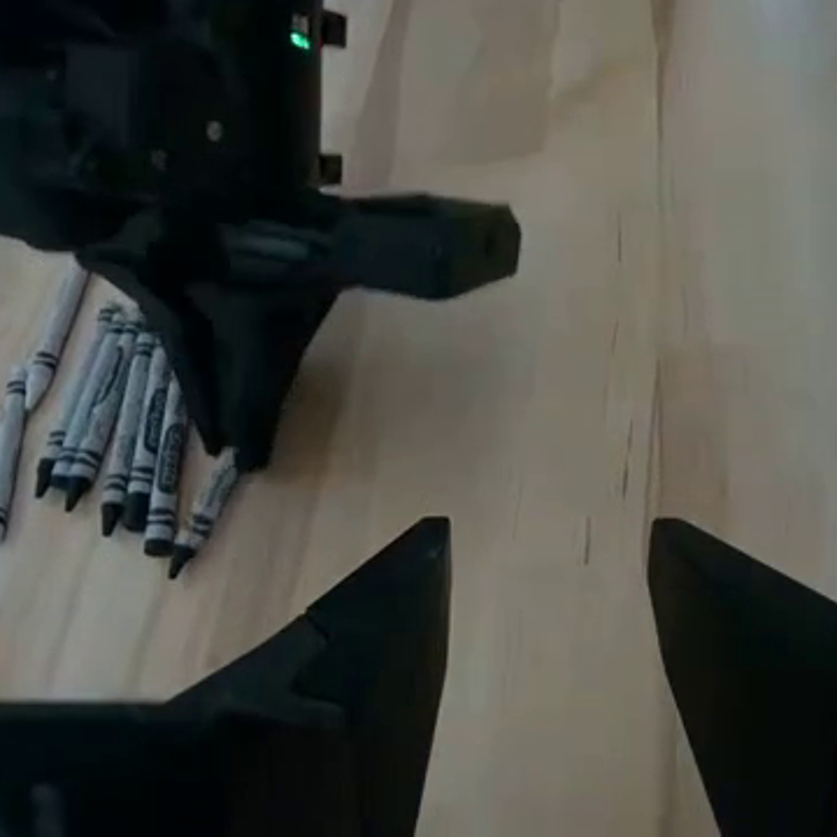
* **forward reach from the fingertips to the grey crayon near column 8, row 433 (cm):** 18.4
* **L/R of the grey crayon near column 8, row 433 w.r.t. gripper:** left
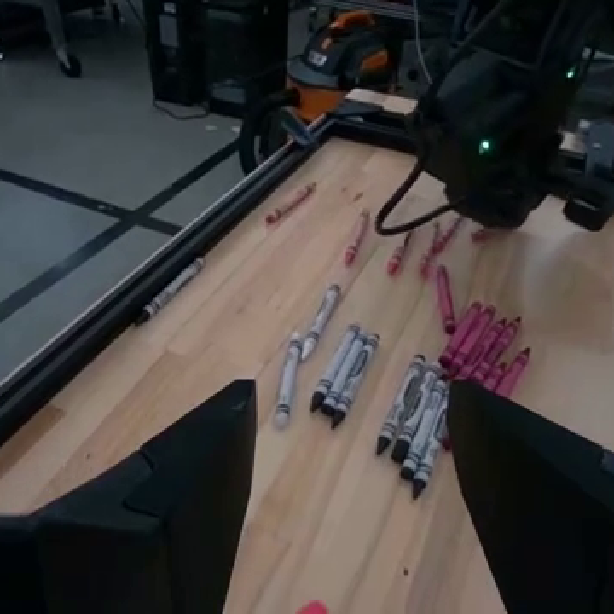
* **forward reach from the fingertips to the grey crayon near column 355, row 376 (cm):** 24.8
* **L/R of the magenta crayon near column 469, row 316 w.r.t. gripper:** right
